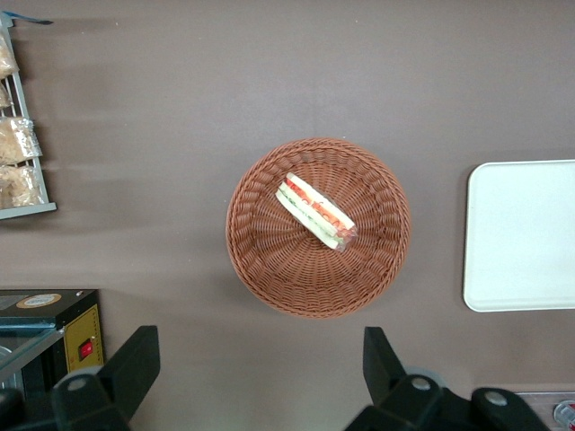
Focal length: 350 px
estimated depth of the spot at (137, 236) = 0.613 m
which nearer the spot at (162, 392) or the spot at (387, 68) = the spot at (387, 68)
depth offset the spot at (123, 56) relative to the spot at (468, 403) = 0.464 m
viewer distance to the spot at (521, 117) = 0.579 m
